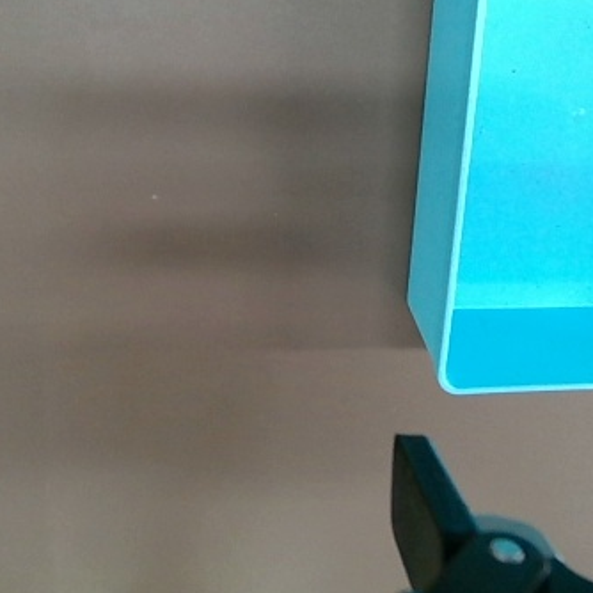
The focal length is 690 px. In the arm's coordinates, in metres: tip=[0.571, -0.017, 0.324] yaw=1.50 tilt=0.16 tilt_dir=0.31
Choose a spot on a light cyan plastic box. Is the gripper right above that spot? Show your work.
Light cyan plastic box: at (446, 217)
Spot straight below the gripper: (194, 167)
Offset right in the image ≈ 0.154 m
Offset up in the image ≈ -0.020 m
Image right, in the arm's axes = (cos(yaw), sin(yaw)) = (cos(1.50), sin(1.50)) = (0.071, 0.997)
Image up, in the arm's axes = (-sin(yaw), cos(yaw)) = (-0.997, 0.071)
Move = offset right × image right + offset up × image up = 0.154 × (0.071, 0.997) + (-0.020) × (-0.997, 0.071) = (0.031, 0.152) m
Target = tip + move = (0.571, -0.017) + (0.031, 0.152) = (0.602, 0.135) m
Distance to move = √(0.031² + 0.152²) = 0.155 m
Lined up (within 0.02 m)? 0.155 ≥ 0.02, so no
